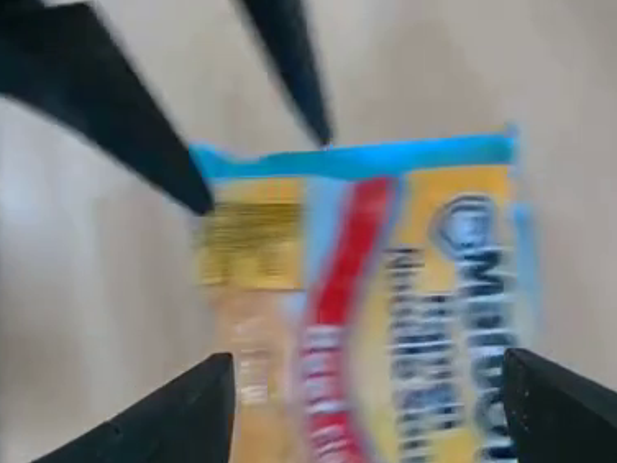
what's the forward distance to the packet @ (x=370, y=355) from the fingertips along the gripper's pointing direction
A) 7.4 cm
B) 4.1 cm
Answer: B)
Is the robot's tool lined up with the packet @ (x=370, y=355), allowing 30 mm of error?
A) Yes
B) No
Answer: A)
